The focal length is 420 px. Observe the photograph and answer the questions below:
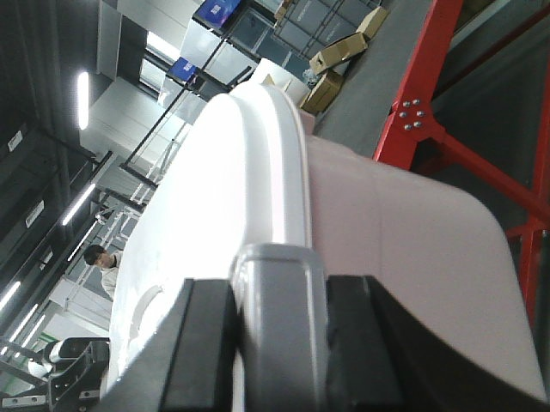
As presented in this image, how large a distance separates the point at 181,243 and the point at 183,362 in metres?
0.142

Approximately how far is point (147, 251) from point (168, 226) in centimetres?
3.8

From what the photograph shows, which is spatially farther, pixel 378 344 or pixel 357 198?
pixel 357 198

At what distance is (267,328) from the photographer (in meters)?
0.094

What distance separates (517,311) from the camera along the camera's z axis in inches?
8.55

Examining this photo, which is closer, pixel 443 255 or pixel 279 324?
pixel 279 324

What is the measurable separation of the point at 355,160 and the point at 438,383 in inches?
5.23

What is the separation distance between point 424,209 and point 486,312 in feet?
0.192

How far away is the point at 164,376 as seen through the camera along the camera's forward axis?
0.242ft

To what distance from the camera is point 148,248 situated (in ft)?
0.888

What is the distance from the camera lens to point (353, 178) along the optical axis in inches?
7.18

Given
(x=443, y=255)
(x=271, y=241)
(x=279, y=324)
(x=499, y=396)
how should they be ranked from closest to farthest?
(x=499, y=396) → (x=279, y=324) → (x=271, y=241) → (x=443, y=255)

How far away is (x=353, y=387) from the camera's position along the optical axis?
7.0 cm

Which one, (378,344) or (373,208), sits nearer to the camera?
(378,344)

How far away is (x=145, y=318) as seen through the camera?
23.7 cm

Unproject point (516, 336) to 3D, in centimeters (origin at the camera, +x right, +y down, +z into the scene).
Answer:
(11.9, 7.2, 21.2)

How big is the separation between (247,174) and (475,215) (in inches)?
5.26

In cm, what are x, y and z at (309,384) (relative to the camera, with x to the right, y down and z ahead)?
(0.7, 4.0, 8.8)

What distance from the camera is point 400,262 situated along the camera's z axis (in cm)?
18.2

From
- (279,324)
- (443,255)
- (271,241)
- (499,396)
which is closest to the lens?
(499,396)

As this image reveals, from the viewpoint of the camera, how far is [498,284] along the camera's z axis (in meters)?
0.215

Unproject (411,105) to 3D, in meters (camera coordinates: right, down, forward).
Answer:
(0.360, -0.227, 1.130)

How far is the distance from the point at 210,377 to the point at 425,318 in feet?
0.457
